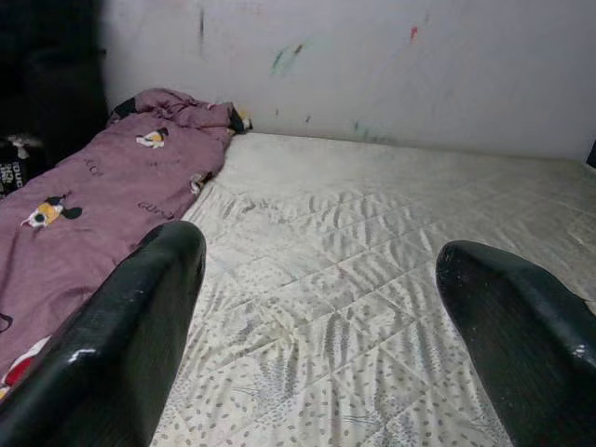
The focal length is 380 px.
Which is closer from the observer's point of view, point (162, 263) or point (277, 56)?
point (162, 263)

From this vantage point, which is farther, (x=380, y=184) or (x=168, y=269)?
(x=380, y=184)

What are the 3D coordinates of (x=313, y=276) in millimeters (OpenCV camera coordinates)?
(27, 99, 709)

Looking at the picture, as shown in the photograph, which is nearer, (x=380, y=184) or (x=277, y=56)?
(x=380, y=184)

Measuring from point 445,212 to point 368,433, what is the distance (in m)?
0.642

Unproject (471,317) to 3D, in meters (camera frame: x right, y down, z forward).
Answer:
(0.039, 0.021, 0.086)

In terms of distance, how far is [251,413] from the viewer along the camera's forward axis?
47.1cm

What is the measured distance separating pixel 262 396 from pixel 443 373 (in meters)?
0.259

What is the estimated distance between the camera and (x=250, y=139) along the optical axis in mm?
1337

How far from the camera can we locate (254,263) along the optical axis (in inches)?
28.84

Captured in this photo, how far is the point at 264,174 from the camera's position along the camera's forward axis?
3.575 ft

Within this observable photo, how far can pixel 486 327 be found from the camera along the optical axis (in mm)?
80

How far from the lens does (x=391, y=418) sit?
47.3 centimetres

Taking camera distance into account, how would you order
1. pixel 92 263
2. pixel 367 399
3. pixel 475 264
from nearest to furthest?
pixel 475 264, pixel 367 399, pixel 92 263

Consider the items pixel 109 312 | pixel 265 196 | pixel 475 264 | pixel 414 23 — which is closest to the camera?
pixel 109 312

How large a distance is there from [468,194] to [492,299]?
1085mm

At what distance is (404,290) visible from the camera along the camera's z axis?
2.265 feet

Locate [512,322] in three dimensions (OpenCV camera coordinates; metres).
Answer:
(0.040, 0.019, 0.070)

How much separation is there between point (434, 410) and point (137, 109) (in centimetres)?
129.4

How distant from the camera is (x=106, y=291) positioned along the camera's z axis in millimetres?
66

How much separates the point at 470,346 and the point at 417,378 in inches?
19.51

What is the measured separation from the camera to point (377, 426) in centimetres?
46.3

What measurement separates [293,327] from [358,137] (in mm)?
967
